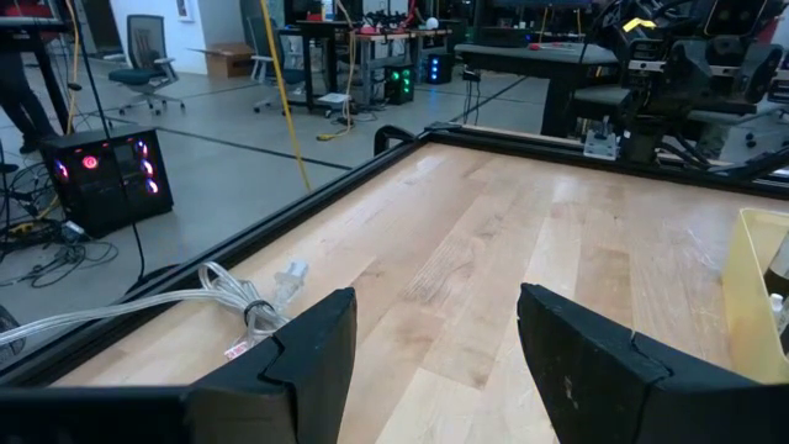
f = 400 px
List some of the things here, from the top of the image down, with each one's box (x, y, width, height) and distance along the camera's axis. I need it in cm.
- office chair: [108, 15, 77, 100], 438.5 cm
- office chair: [247, 17, 59, 96], 529.4 cm
- black desk: [279, 21, 69, 90], 429.0 cm
- black desk: [0, 23, 68, 110], 232.8 cm
- black desk: [455, 43, 164, 94], 104.1 cm
- cardboard box: [202, 43, 53, 35], 536.9 cm
- black computer tower: [425, 54, 29, 30], 521.7 cm
- black computer tower: [385, 64, 29, 41], 466.6 cm
- black computer tower: [42, 126, 132, 112], 211.5 cm
- yellow plastic bin: [722, 208, 67, 176], 25.9 cm
- clear cable bundle: [0, 261, 307, 86], 29.0 cm

